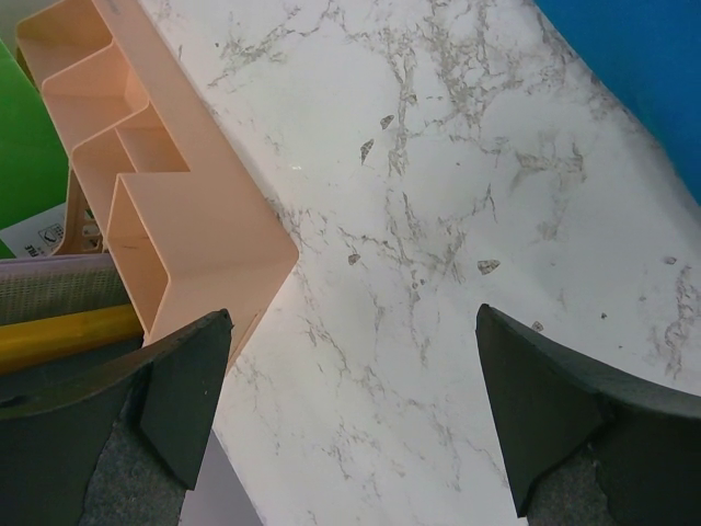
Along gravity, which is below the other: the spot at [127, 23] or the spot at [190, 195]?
the spot at [127, 23]

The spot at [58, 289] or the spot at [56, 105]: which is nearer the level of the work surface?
the spot at [56, 105]

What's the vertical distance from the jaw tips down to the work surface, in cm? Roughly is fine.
~8 cm

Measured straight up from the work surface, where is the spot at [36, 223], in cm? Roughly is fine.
~10 cm

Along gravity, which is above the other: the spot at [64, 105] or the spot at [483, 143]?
the spot at [64, 105]

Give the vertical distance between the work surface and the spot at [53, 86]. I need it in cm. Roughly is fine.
~8 cm

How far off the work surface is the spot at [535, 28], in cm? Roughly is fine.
~0 cm

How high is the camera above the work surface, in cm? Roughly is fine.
~18 cm

